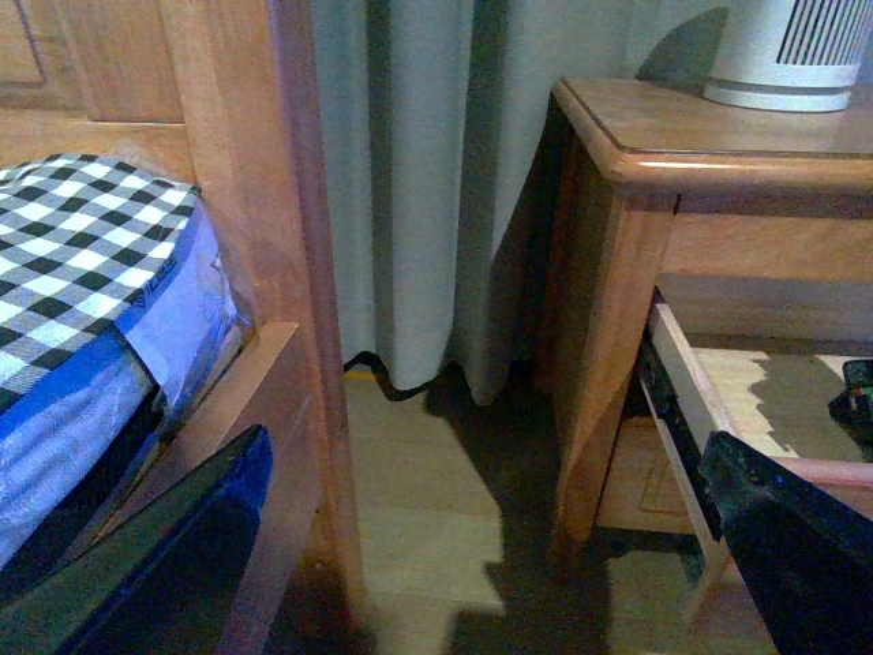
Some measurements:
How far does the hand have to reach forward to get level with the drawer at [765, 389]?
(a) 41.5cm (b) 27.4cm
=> b
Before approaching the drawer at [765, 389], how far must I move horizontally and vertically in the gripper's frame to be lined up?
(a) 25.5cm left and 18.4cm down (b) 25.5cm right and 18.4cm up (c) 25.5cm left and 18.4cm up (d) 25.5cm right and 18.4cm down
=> d
